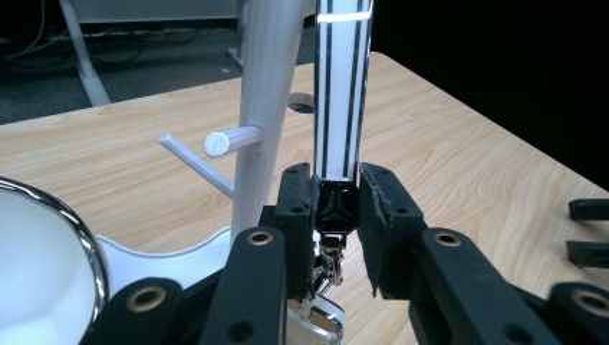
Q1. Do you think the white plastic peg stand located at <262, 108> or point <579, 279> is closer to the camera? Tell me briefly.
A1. Should be the white plastic peg stand located at <262, 108>.

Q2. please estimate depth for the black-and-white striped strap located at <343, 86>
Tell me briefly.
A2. About 8.9 centimetres.

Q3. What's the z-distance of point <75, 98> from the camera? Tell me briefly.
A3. Roughly 125.6 centimetres.

